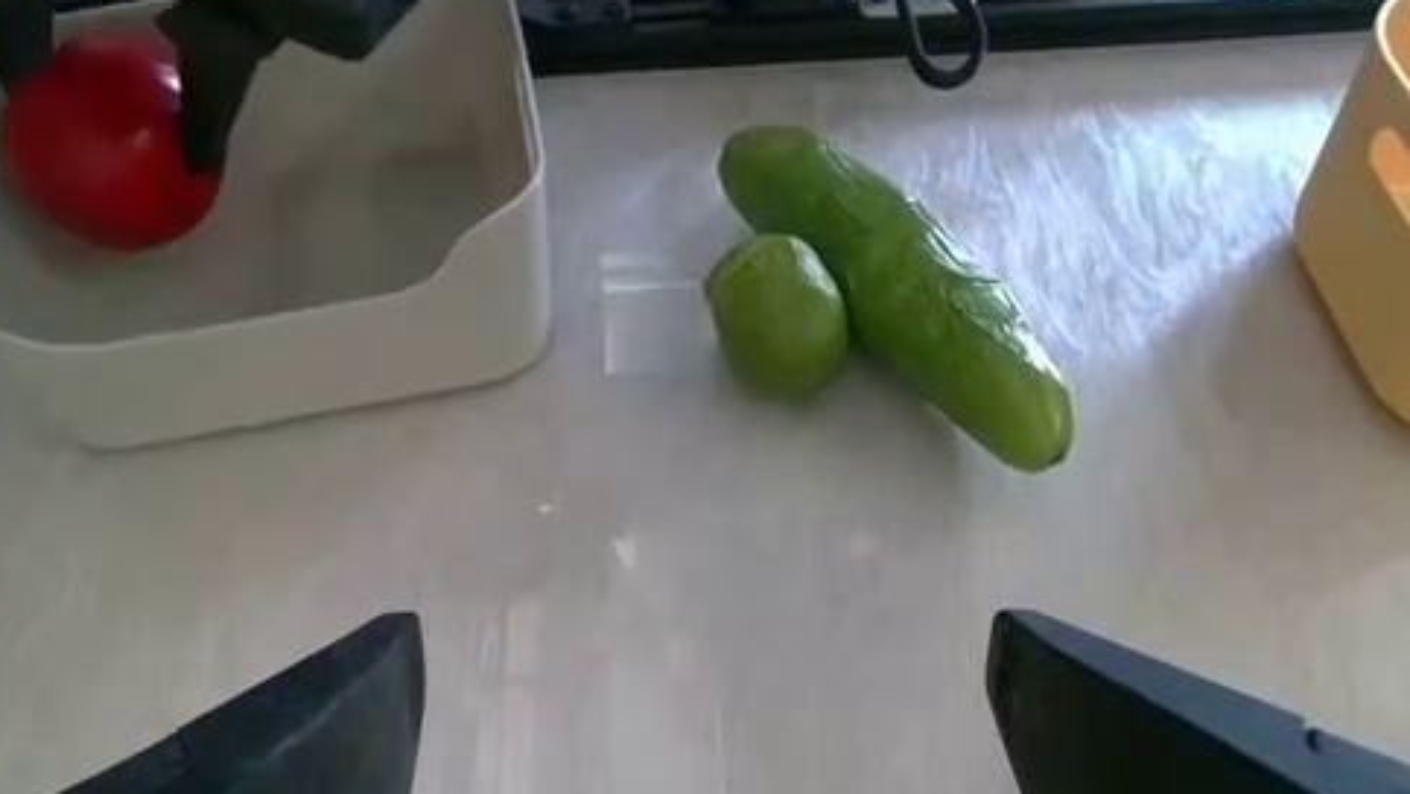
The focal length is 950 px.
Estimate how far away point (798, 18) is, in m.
0.422
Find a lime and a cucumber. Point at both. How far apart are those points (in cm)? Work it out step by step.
Lime: at (780, 322), depth ≈ 30.1 cm
Cucumber: at (938, 316), depth ≈ 29.5 cm
Difference in the image plane ≈ 4.8 cm
Depth difference = 30.1 - 29.5 = 0.6 cm
Total distance = √(difference in the image plane² + depth difference²) = √(4.8² + 0.6²) = 4.8 cm
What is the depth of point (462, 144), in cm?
39.6
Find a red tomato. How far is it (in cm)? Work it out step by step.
Position in the image: (94, 109)
Opposite edges: (15, 179), (177, 120)
Size in pixels = √((177 - 15)² + (179 - 120)²) = 172 px
Real size ≈ 6.0 cm
Distance = focal length · real size / size in pixels = 950 · 6.0 / 172 = 33.1 cm
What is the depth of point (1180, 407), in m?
0.320
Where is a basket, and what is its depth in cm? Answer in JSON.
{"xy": [413, 313], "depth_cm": 30.1}
